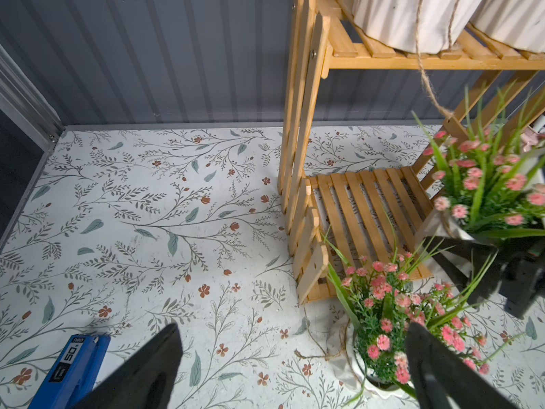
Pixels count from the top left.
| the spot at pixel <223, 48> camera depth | 435 mm |
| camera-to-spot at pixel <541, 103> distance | 245 mm |
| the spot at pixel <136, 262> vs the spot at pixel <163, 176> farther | the spot at pixel <163, 176> |
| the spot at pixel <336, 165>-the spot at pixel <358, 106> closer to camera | the spot at pixel <336, 165> |
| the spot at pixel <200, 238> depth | 386 mm |
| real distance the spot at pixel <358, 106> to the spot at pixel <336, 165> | 189 mm |
